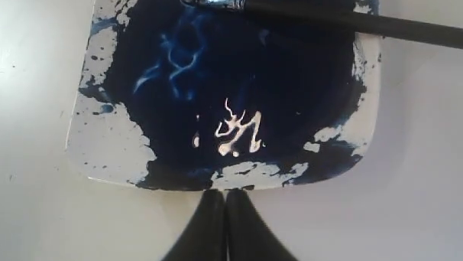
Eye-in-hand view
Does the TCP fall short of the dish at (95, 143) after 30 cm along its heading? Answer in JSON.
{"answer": false}
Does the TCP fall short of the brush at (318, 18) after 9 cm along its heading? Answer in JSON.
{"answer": true}
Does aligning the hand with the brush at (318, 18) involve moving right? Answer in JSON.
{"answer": true}
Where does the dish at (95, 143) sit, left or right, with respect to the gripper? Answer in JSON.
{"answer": "left"}
